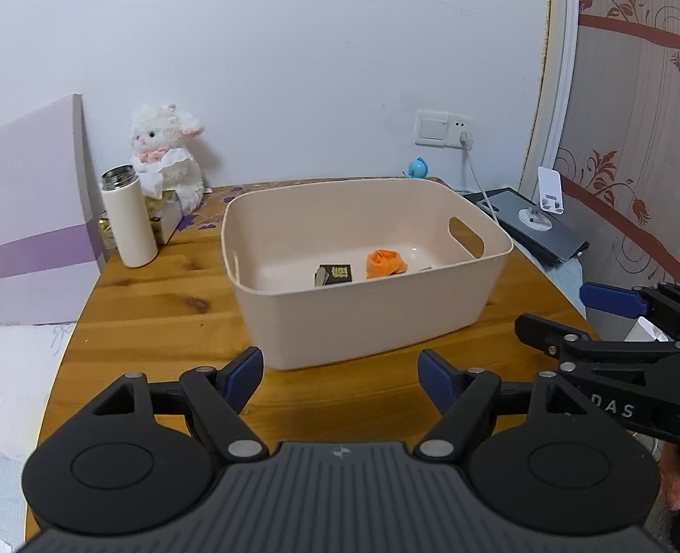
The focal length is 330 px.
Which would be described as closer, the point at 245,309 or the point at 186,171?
the point at 245,309

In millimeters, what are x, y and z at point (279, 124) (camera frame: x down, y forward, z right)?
(-327, 643, -131)

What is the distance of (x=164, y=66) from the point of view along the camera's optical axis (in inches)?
19.37

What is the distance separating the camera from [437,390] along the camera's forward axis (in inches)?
4.74

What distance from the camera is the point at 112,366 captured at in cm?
29.9

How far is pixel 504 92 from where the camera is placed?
2.267 feet

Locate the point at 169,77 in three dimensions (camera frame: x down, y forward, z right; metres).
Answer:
(-0.406, 0.510, -0.352)

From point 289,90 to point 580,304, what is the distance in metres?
0.835

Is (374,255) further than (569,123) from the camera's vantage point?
No

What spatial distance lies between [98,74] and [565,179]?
4.011 ft

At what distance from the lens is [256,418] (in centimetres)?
27.6

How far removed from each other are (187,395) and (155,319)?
1.126 ft

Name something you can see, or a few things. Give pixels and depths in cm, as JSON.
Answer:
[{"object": "white phone stand", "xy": [543, 199], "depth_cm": 63.8}, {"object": "small blue figurine", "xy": [418, 168], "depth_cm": 69.5}, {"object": "white steel-rimmed flask", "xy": [128, 217], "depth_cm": 39.5}, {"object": "white plush lamb", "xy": [166, 151], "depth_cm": 51.8}, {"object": "wall socket", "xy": [444, 129], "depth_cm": 73.1}, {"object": "dark tablet", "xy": [547, 234], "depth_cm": 67.4}]

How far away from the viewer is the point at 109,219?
390 mm

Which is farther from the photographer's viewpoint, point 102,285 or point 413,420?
point 102,285

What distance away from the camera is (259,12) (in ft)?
1.563

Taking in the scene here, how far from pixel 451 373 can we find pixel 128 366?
13.59 inches

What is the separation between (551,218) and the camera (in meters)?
0.734
